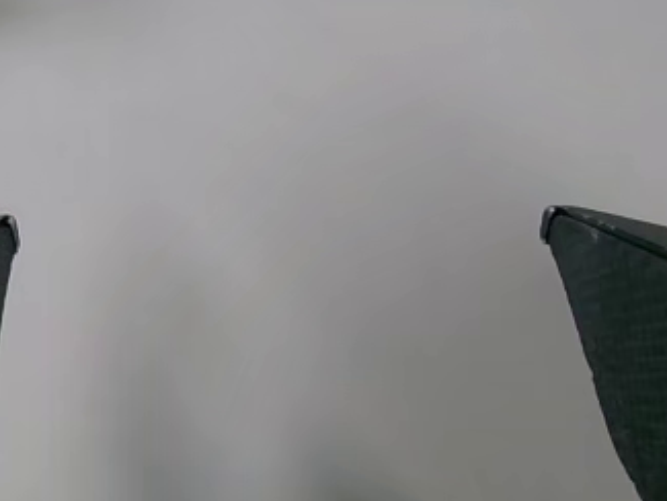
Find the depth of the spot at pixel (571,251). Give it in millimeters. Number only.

106

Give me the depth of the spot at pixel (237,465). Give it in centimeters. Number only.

15.2

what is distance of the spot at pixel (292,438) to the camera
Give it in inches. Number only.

6.1

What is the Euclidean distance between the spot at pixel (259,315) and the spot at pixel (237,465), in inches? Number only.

1.2

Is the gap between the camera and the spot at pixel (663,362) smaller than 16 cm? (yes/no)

Yes.

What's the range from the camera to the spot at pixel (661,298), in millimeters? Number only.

85

